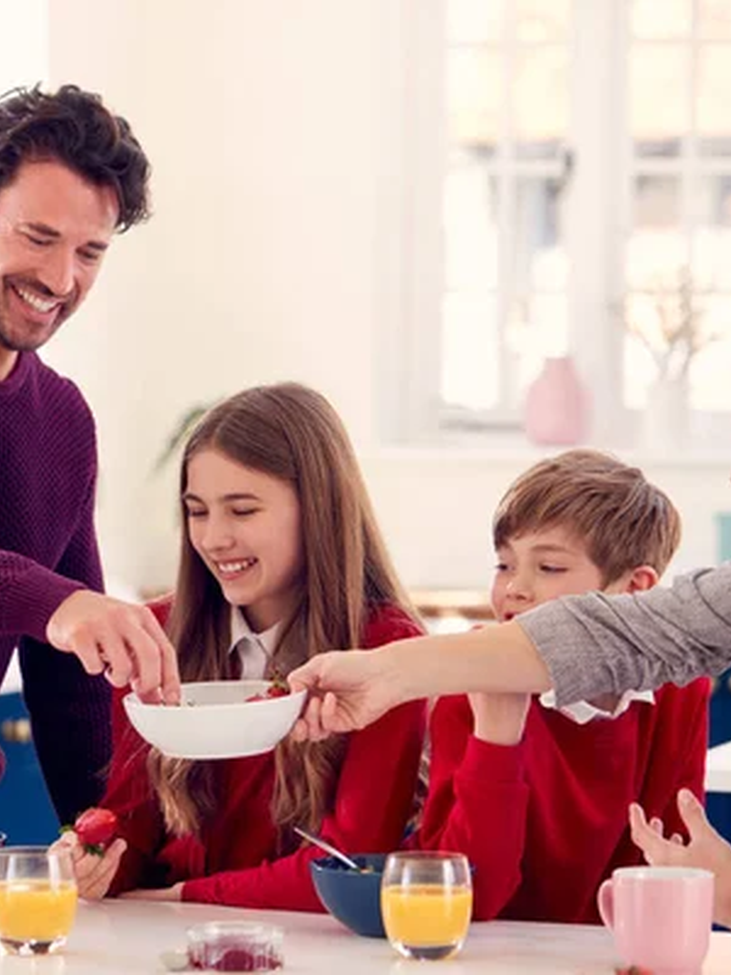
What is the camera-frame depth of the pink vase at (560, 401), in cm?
682.4
